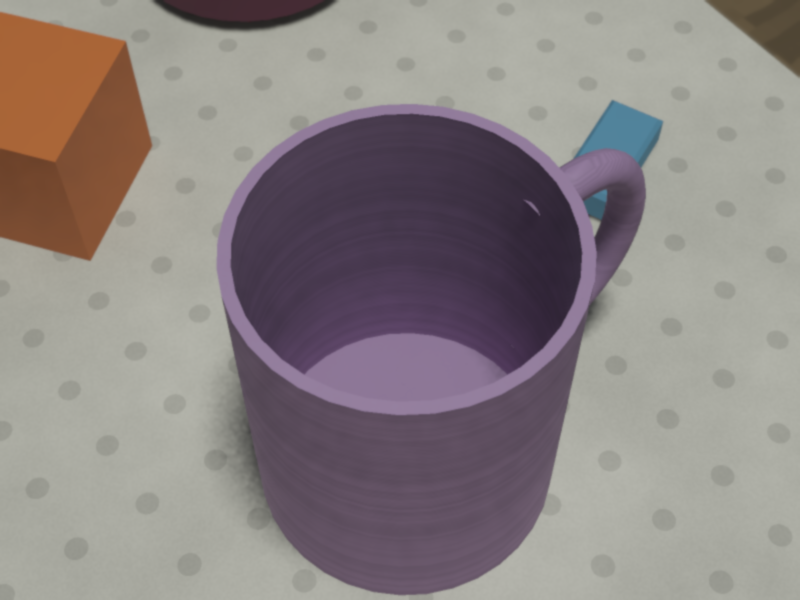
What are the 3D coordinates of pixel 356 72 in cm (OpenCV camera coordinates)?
(-1.5, -7.7, 43.8)

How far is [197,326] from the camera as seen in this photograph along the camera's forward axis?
0.38m

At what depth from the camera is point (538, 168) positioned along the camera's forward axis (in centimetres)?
29.0

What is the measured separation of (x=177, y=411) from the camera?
0.37 metres

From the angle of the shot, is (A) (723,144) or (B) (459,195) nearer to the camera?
(B) (459,195)

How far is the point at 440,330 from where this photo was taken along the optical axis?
37.3 cm

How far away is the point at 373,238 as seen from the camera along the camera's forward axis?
0.34 metres

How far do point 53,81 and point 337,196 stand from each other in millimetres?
108

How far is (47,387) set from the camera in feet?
1.22

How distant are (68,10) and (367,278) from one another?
0.585ft

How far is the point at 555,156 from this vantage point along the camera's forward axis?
418 millimetres

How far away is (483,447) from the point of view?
0.897 feet

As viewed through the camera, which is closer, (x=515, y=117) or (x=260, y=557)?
(x=260, y=557)

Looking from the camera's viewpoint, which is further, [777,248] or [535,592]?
[777,248]

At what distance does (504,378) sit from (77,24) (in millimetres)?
260

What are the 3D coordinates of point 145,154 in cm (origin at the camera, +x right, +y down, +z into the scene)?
(-8.2, -4.7, 41.7)

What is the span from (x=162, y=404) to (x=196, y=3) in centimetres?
14.9
